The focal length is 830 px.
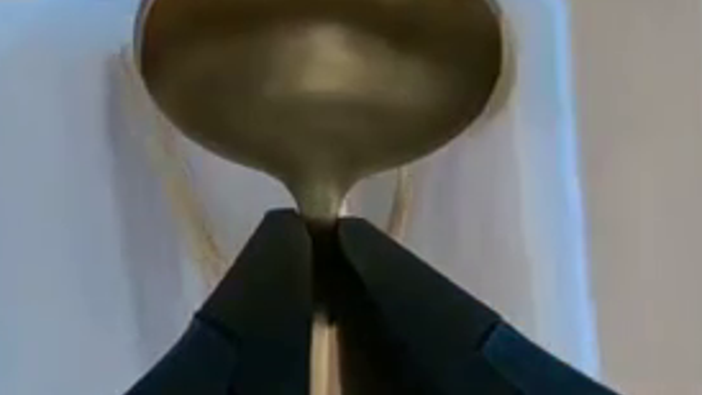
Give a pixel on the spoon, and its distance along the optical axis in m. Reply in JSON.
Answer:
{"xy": [318, 39], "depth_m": 0.103}

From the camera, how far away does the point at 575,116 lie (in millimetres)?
211

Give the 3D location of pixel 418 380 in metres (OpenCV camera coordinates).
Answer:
(0.005, 0.015, 0.070)

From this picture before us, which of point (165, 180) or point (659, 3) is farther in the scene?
point (165, 180)

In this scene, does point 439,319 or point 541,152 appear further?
point 541,152

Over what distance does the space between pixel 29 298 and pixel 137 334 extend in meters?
0.036

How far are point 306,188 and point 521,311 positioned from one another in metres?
0.130

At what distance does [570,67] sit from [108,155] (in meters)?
0.127

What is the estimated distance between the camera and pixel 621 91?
0.682ft

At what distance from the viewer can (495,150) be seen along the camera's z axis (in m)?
0.215

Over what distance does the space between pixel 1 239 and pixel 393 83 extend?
179mm

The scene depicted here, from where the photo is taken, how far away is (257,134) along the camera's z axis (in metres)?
0.104

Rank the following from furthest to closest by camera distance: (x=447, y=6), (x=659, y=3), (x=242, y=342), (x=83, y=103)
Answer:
(x=83, y=103) > (x=659, y=3) > (x=447, y=6) > (x=242, y=342)

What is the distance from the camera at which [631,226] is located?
0.214 metres

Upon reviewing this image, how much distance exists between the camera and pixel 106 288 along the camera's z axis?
0.788 feet

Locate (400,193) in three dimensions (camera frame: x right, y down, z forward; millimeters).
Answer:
(13, -1, 221)

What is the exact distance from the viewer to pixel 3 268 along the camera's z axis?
0.802ft

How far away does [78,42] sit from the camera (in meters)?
0.227
